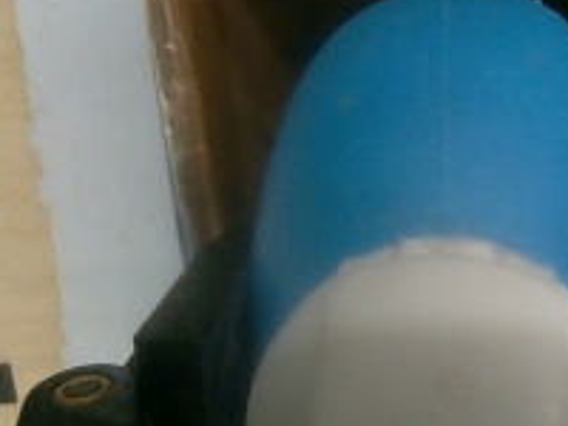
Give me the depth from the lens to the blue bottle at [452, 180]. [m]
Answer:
0.070 m
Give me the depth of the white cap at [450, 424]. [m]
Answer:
0.057 m
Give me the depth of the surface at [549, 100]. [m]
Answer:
0.076 m
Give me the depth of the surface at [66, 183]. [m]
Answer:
0.305 m
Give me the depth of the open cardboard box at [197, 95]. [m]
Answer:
0.110 m
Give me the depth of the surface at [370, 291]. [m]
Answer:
0.063 m
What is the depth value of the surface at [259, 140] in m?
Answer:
0.135 m
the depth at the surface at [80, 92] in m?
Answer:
0.298 m
